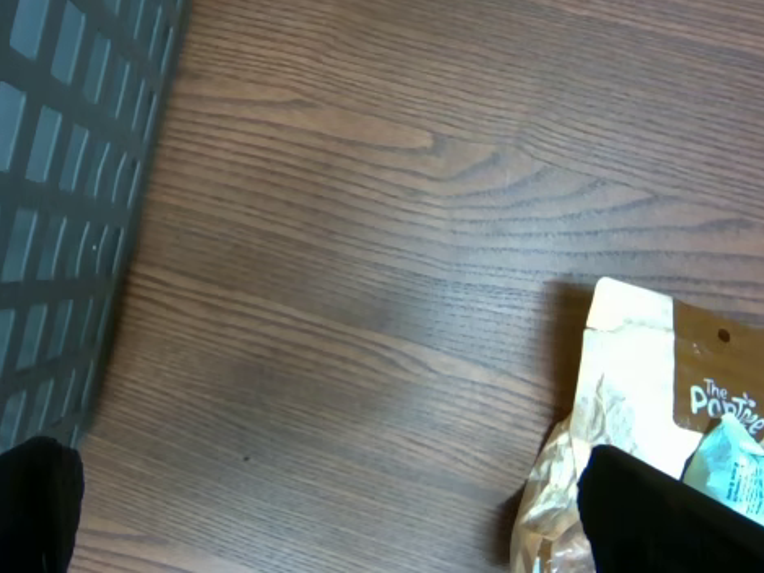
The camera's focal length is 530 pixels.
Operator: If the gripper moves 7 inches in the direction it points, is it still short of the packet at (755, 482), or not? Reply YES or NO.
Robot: NO
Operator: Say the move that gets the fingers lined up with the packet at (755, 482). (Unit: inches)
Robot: Adjust 7.7 inches right and 4.4 inches down.
